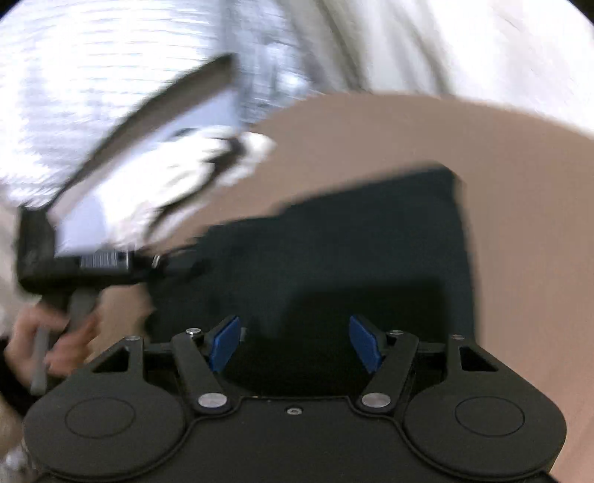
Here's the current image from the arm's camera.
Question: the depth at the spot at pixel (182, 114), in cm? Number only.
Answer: 106.5

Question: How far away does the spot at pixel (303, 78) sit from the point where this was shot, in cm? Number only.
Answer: 112.7

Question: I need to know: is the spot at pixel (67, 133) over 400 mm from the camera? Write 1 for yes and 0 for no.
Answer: 1

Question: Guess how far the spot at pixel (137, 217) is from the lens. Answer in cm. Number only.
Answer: 50.4

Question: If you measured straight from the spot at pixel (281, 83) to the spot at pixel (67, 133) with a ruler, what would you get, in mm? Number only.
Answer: 979

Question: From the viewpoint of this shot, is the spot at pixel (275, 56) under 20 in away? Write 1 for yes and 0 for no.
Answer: 0

